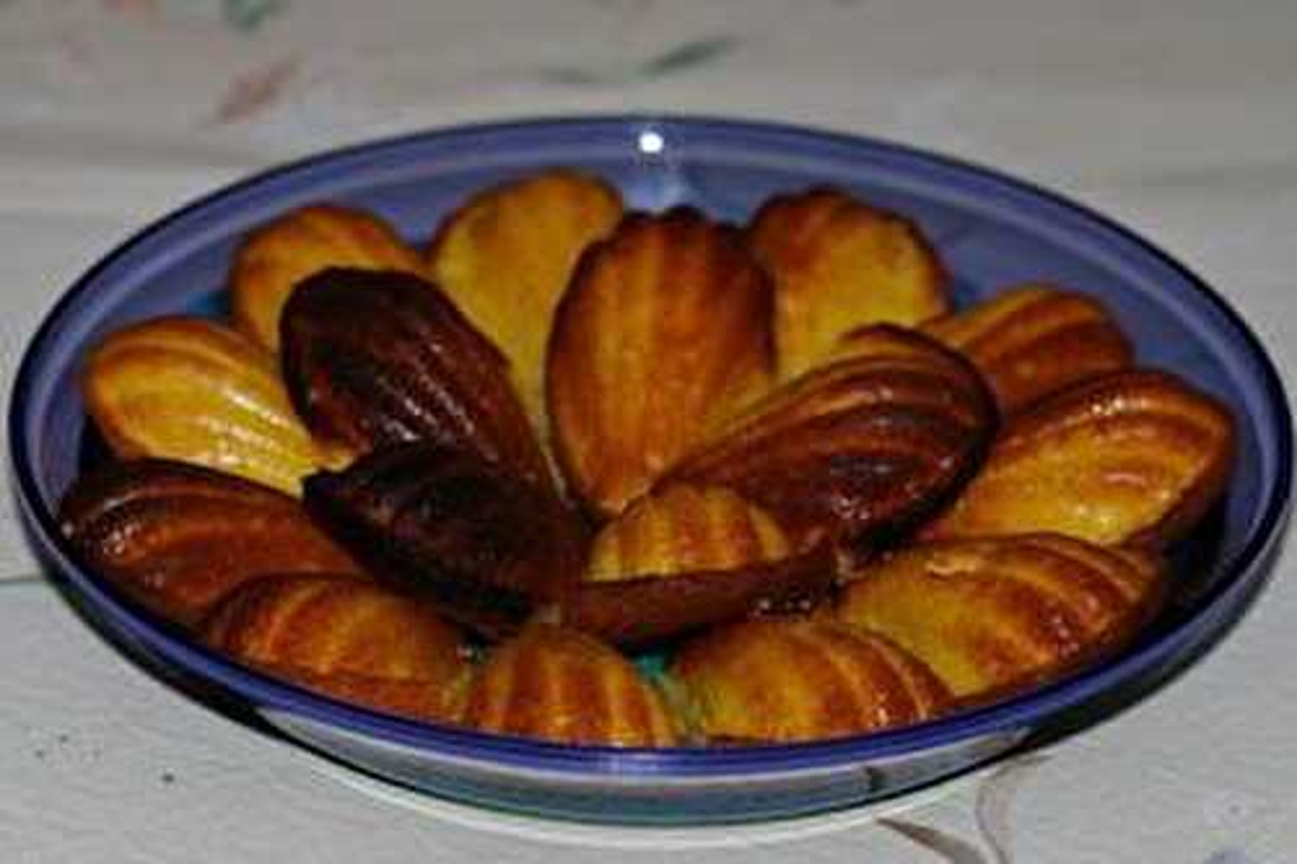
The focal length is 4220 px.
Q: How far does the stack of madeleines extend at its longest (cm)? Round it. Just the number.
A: 24
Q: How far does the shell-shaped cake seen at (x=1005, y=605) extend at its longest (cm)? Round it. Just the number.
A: 7
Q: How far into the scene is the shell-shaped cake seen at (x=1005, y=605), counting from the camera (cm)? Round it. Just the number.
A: 88
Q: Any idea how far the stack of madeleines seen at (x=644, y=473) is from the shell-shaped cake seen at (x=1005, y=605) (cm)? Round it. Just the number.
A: 10
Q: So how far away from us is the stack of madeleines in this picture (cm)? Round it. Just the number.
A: 94
